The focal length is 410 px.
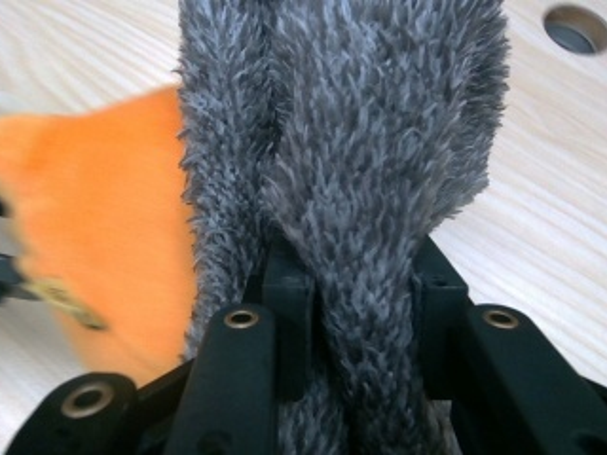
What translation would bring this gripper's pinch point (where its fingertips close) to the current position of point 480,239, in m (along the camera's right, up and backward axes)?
(0.085, 0.000, -0.108)

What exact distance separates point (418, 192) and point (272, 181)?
1.09 inches

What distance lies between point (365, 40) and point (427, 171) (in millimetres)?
26

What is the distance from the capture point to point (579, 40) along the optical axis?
0.286 meters

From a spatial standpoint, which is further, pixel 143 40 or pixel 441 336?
pixel 143 40

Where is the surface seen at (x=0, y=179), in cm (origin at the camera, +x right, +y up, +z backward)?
(-10.1, 1.6, -13.9)

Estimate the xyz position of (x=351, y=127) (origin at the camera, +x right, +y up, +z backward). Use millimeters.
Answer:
(9, 18, -74)

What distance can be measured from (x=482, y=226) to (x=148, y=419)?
204mm

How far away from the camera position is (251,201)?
0.303ft

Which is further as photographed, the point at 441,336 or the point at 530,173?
the point at 530,173

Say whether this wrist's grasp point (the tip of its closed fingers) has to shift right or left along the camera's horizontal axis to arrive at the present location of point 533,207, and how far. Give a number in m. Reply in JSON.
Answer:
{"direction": "right", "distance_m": 0.119}

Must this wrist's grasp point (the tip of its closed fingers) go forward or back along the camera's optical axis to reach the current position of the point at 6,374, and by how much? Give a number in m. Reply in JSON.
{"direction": "forward", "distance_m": 0.071}

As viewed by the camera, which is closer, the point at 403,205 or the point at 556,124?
the point at 403,205

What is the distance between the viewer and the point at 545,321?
0.670 ft

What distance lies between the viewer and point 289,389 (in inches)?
2.95

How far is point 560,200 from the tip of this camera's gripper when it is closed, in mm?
183

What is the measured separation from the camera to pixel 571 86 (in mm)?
267

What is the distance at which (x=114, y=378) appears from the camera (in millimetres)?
62

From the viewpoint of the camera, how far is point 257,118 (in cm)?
9.3

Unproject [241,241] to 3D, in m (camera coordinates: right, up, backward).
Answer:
(-0.013, -0.003, -0.091)

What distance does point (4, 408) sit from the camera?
0.585 ft

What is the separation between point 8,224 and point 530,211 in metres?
0.278

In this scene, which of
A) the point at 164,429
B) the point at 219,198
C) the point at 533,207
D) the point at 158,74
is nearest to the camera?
the point at 164,429

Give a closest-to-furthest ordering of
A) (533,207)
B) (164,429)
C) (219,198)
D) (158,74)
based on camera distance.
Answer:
(164,429) → (219,198) → (533,207) → (158,74)

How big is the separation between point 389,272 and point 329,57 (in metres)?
0.040

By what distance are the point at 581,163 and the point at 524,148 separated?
0.035 m

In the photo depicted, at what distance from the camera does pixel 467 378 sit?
0.214 ft
